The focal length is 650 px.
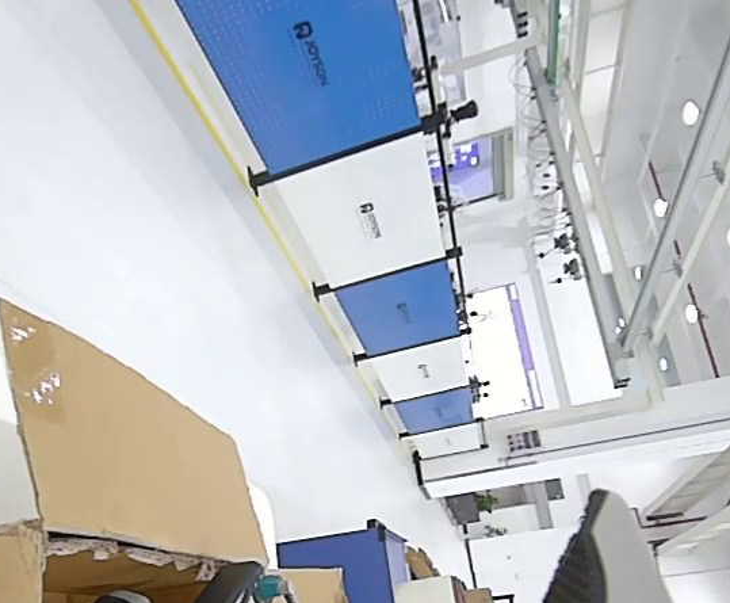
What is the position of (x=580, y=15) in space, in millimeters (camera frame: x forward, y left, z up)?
(7489, -2074, 2739)

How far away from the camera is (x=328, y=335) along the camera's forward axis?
16.721 ft

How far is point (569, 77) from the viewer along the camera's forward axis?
7.69m

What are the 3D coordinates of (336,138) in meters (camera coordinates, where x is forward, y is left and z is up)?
(3.924, 0.169, 0.880)

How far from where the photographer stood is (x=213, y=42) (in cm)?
327.1

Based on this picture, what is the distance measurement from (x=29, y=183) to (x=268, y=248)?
7.479 ft

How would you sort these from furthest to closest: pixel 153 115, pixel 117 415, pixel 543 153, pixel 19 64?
1. pixel 543 153
2. pixel 153 115
3. pixel 19 64
4. pixel 117 415

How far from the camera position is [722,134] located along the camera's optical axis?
587.1 cm

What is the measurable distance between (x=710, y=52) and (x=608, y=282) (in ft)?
6.94

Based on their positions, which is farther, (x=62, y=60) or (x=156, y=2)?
(x=156, y=2)

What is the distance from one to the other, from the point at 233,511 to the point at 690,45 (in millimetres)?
7433

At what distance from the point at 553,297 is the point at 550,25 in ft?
8.55

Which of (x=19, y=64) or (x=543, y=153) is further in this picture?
(x=543, y=153)

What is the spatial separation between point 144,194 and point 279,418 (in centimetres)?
138.7

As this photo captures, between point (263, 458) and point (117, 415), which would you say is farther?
point (263, 458)

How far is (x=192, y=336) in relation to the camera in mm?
2622

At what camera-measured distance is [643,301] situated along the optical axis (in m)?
6.94

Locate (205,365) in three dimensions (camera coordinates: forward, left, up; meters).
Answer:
(2.678, 0.657, -0.250)

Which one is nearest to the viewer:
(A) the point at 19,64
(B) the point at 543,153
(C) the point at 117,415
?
(C) the point at 117,415

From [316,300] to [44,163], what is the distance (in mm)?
3191

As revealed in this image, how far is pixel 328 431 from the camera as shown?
4356 millimetres

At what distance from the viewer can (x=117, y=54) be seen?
2.64 metres

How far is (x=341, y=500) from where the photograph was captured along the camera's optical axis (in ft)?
13.88
